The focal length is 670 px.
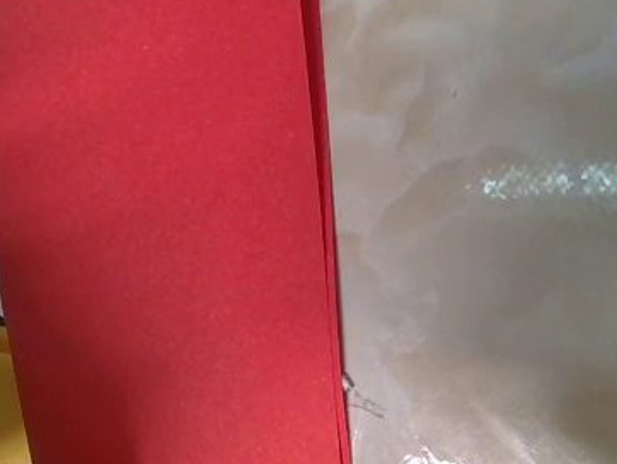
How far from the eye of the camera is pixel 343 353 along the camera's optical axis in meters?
0.126

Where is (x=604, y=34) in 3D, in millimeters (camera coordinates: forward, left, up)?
(90, -40, 27)

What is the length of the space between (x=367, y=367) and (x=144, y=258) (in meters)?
0.049

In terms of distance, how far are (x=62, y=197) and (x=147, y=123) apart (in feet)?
0.080

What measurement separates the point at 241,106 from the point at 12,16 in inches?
1.97

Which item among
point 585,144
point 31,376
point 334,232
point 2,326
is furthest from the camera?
point 2,326

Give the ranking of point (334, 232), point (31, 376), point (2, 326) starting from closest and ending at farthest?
point (334, 232)
point (31, 376)
point (2, 326)

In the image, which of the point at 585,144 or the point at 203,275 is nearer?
the point at 585,144

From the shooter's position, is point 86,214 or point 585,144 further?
point 86,214

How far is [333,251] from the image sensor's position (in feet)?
0.409

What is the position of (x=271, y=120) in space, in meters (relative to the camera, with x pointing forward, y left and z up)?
(0.123, 0.007, 0.020)

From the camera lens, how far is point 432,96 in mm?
108

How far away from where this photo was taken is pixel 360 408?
125mm

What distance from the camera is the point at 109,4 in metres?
0.127

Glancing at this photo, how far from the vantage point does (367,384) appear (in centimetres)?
12.3

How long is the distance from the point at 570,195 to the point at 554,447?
0.039 m

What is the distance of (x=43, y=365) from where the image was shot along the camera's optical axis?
14.5 centimetres

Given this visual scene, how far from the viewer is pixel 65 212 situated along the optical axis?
137 millimetres

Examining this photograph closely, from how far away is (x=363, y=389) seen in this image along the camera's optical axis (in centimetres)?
12.4

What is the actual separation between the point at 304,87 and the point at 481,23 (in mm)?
34

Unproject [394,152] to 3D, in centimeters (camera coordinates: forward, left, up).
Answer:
(11.4, -1.5, 1.3)

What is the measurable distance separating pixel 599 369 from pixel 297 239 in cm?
5.7
